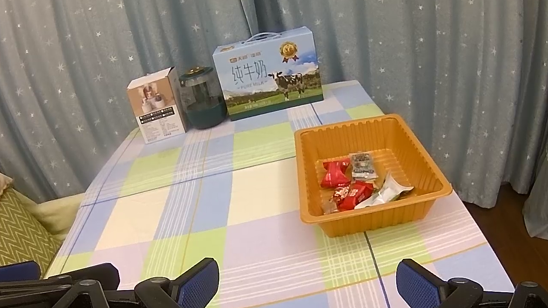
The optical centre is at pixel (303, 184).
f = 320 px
Operator: Identify the dark green jar and give its position relative to the camera as x, y, z in cm, using the axes x right, y down, z forward.
Robot: (-29.8, -23.7, 84.9)
